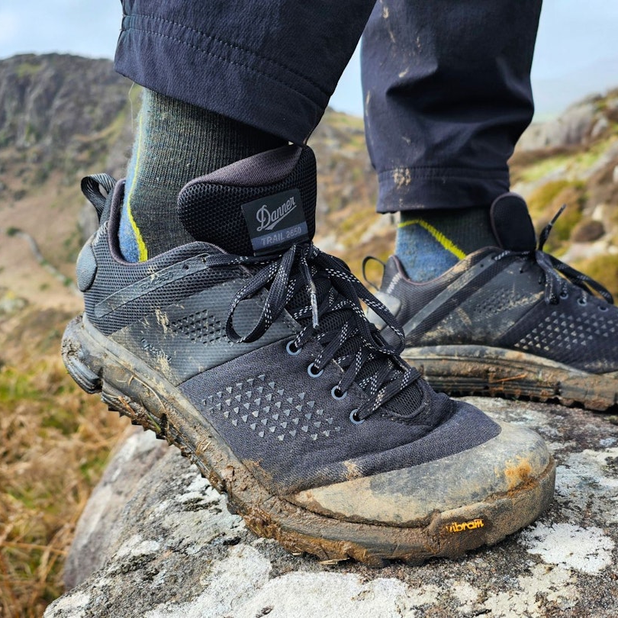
Where along the depth axis is the shoe's mesh upper at (266, 362), counting from the camera? Reply in plain English.
Along the camera's viewing axis, the shoe's mesh upper at (266, 362) is 437 mm out.
distance the grey wool sock at (174, 166) and the shoe's mesh upper at (266, 362)
Reply in plain English.
The real-world distance between the grey wool sock at (174, 166) and the shoe's mesh upper at (266, 362) is approximately 133 mm.
How far away does the shoe outsole at (269, 507) sit from the point where this was shot? Reply in plain English.
Seen from the camera, the shoe outsole at (269, 507) lies at a depth of 410 mm.
Could you estimate how far the muddy hiking shoe at (291, 381) is from the camera? Reply in plain English.
In this image, the depth of the muddy hiking shoe at (291, 381) is roughly 436 mm.
What is the distance between the camera and the rolled trouser cuff at (219, 76)? Reply in plain English.
In this image, the depth of the rolled trouser cuff at (219, 76) is roughly 400 mm.
